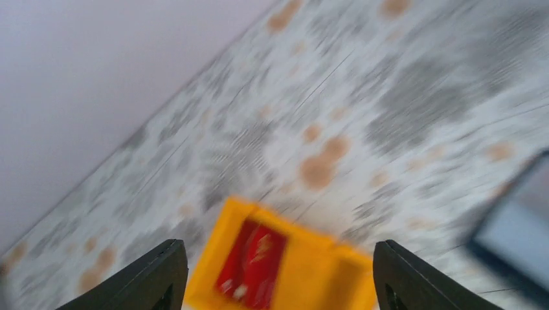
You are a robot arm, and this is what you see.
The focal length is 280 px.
How far are the fingers' ends from the orange bin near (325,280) in millimetres? Answer in JSON.
Answer: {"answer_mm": 260}
